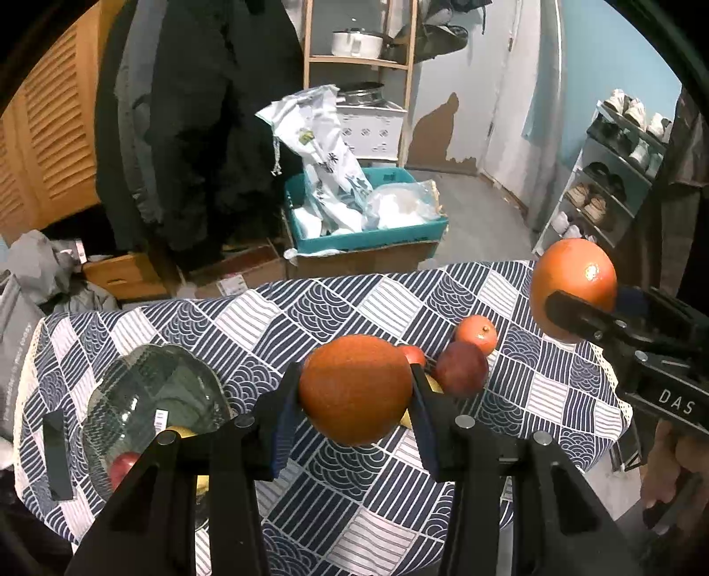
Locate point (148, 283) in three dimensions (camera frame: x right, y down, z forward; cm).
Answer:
(-67.3, -4.9, 71.1)

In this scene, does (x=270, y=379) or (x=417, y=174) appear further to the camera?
(x=417, y=174)

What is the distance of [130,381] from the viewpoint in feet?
0.93

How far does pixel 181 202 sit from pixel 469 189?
1.64m

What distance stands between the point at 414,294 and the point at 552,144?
1.41m

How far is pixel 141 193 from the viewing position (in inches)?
16.86

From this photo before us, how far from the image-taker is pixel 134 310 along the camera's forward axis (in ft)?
1.09

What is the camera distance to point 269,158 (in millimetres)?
513

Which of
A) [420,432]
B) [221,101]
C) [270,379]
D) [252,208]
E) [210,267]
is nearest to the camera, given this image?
[420,432]

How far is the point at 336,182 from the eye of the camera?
538 mm

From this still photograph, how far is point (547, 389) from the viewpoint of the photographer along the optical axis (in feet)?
1.08

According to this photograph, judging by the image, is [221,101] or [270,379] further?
[221,101]

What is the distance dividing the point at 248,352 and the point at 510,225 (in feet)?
5.00

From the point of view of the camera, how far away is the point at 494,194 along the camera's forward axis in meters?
1.56

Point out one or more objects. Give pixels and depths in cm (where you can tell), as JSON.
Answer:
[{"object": "dull orange", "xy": [354, 388], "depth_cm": 9.3}, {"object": "glass bowl", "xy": [146, 390]}, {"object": "counter", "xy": [336, 292], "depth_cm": 39.4}]

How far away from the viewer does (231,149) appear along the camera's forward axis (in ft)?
1.65

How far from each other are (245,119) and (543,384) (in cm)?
73.2

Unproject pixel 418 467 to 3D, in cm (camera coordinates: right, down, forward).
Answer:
(7.6, 19.4, 26.3)
